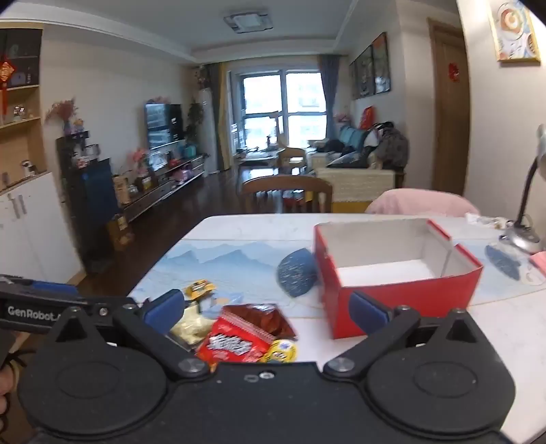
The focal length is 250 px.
distance from the box at (396, 273) to the red bag at (239, 345) is roughly 1.3 ft
Of the two, the box at (396, 273) and the spot at (192, 192), the farther is the spot at (192, 192).
The photo places the red bag at (239, 345) at a depth of 1.1 ft.
Relative to the camera, the spot at (178, 104) sits at a depth of 12.8 ft.
The spot at (405, 55) lies at roughly 5.3 ft from the camera.
By my estimate, the spot at (228, 112) is 15.4 ft from the camera.
The distance separating the spot at (192, 192) and the spot at (273, 69) is roughly 9.8 ft.
